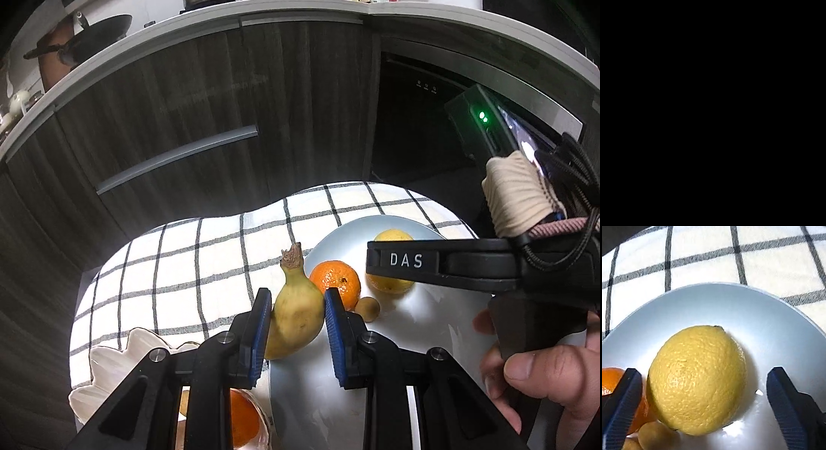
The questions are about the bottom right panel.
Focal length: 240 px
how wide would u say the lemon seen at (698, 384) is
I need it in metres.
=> about 0.052 m
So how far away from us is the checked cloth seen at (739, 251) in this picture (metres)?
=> about 0.195 m
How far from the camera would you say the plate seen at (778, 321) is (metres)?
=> about 0.144 m
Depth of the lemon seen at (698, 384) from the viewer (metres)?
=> about 0.108 m
